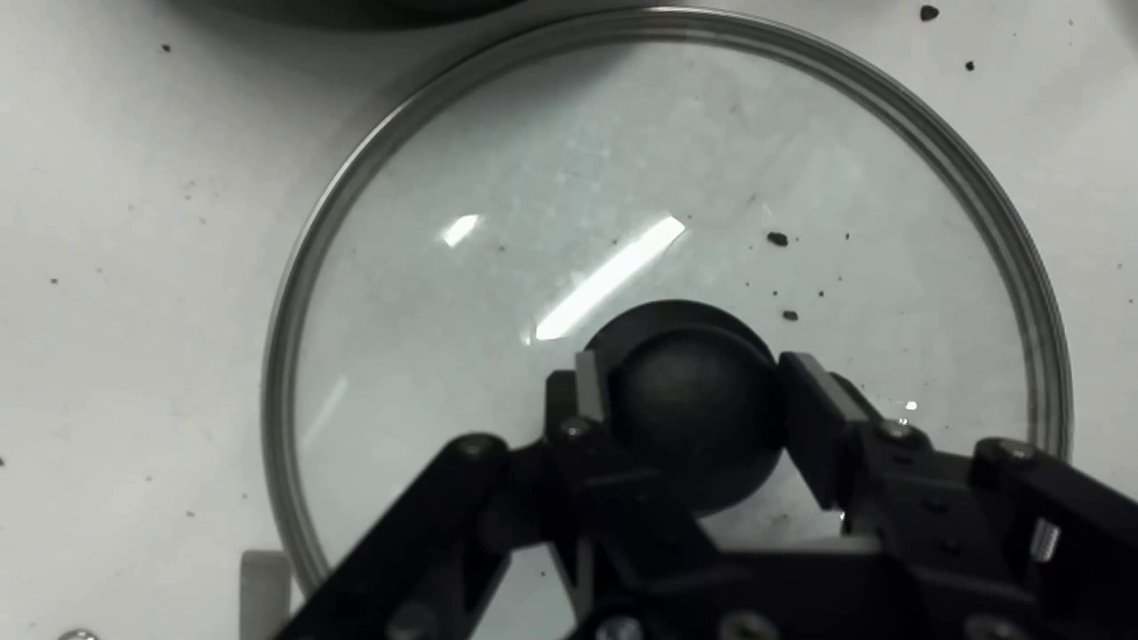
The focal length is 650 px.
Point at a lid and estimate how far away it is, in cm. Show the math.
Position in the image: (661, 154)
Edges: (271, 334), (1008, 202)
Span in the image = √((1008 - 271)² + (334 - 202)²) = 749 px
True span ≈ 24.5 cm
Distance = focal length × true span / span in the image = 650 × 24.5 / 749 = 21.3 cm
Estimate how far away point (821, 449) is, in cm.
14.4
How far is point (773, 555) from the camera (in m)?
0.10
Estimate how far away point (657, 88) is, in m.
0.22
